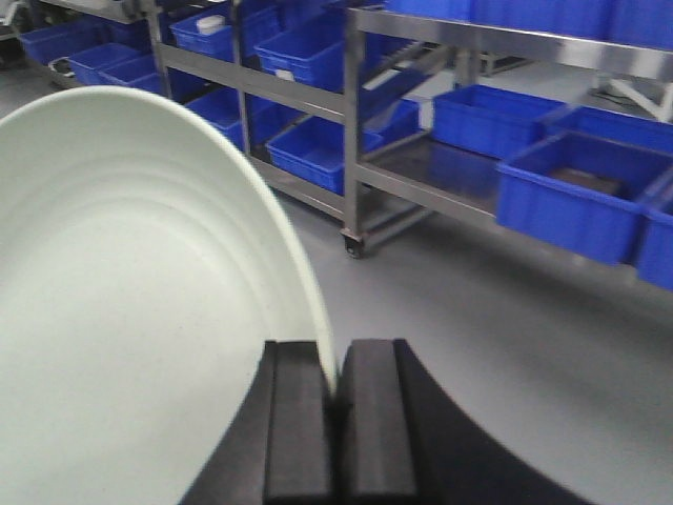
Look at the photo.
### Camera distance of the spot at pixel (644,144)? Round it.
1.5 m

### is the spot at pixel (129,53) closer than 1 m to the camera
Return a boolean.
false

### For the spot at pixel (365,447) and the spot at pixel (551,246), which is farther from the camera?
the spot at pixel (551,246)

